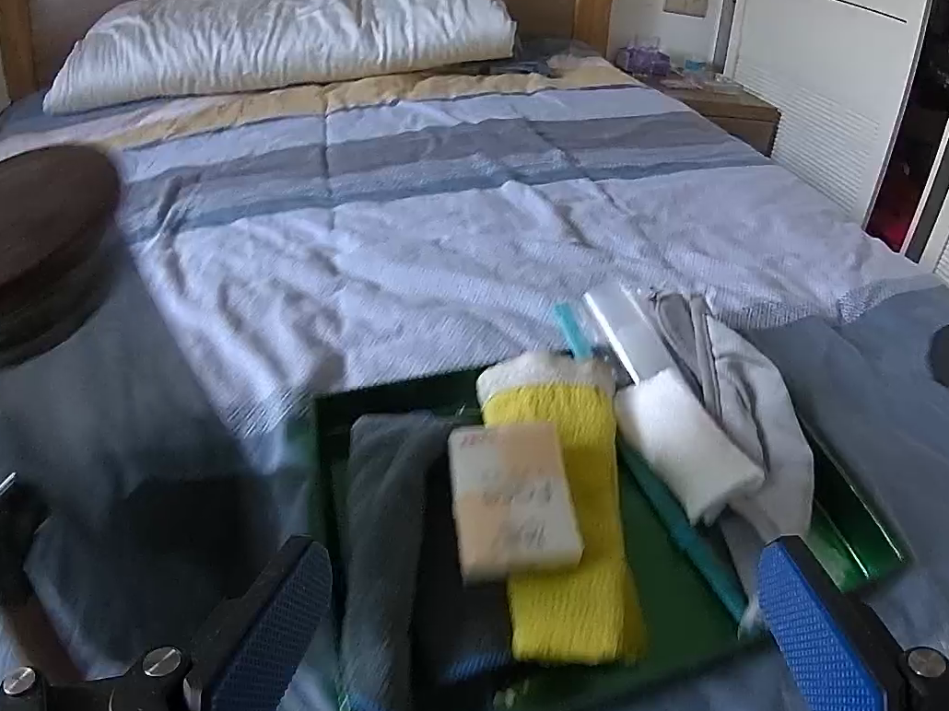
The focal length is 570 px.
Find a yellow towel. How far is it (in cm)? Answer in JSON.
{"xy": [577, 614], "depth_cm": 24.4}
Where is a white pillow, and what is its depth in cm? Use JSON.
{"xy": [278, 35], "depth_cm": 90.3}
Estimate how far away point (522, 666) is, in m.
0.243
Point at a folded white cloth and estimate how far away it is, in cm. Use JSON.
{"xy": [682, 438], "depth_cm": 34.0}
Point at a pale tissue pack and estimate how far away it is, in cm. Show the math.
Location: (512, 504)
Opposite edges: (452, 507), (571, 492)
Span in pixels = sqrt((571 - 452)^2 + (507 - 492)^2) = 120 px
True span ≈ 5.6 cm
Depth = focal length * true span / span in pixels = 570 * 5.6 / 120 = 26.6 cm
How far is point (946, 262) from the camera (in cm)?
122.3
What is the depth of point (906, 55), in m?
1.061
